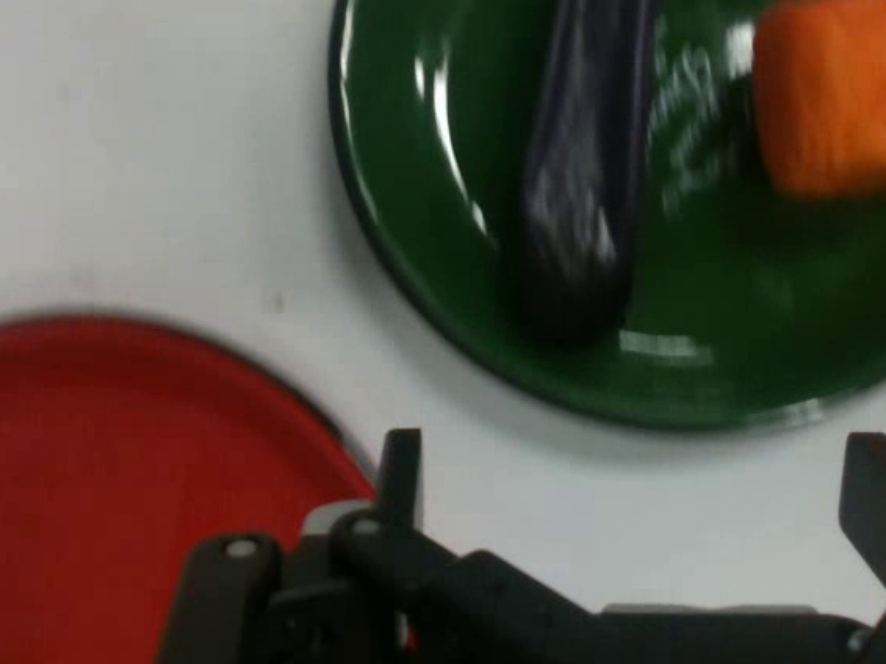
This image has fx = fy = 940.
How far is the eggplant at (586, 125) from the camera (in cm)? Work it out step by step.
Physical span ≈ 3.4 cm
Edges: (532, 120), (647, 131)
Span in the image = √((647 − 532)² + (131 − 120)²) = 116 px
Distance from the camera = focal length × physical span ÷ span in the image = 940 × 3.4 ÷ 116 = 27.6 cm
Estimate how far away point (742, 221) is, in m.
0.302
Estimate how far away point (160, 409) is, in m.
0.309
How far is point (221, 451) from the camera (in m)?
0.307
